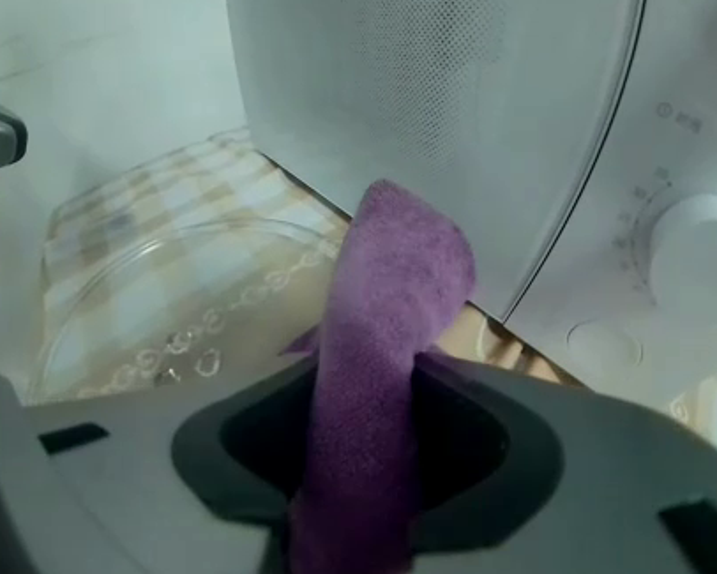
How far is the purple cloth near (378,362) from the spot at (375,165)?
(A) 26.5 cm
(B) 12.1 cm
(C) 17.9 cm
(B) 12.1 cm
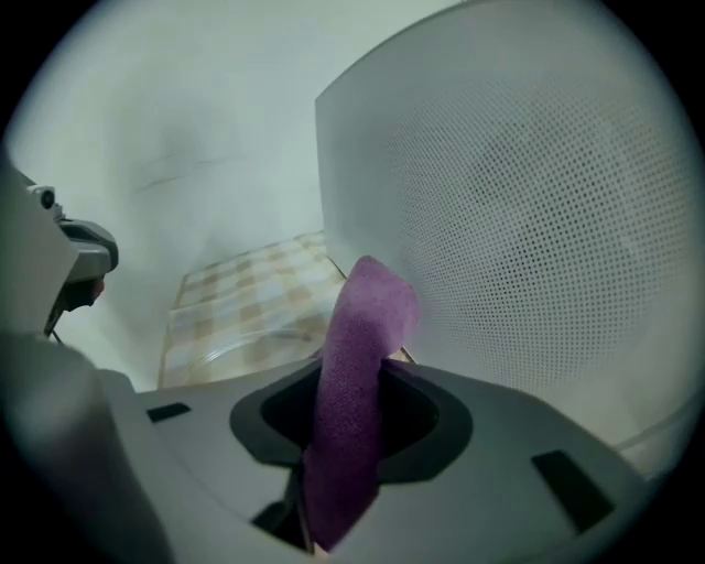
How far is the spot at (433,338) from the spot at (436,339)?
0.3 cm
